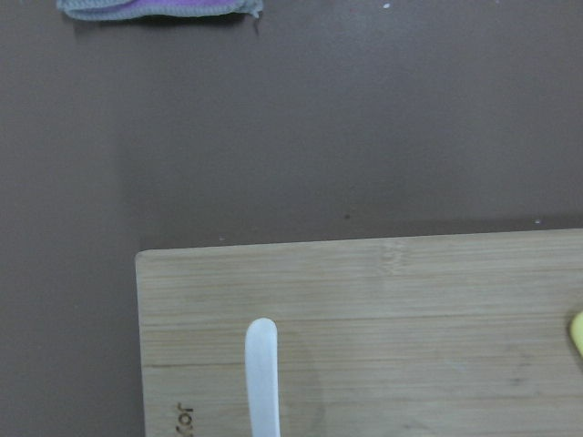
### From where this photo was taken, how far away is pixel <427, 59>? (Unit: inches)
9.5 inches or so.

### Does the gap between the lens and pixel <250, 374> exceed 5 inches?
Yes

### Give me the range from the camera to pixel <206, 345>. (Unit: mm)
About 235 millimeters.

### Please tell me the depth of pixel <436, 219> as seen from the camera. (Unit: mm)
242 millimeters.

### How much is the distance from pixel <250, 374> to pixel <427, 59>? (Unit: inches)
Roughly 8.1 inches.

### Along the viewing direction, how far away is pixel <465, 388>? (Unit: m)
0.226 meters or so.

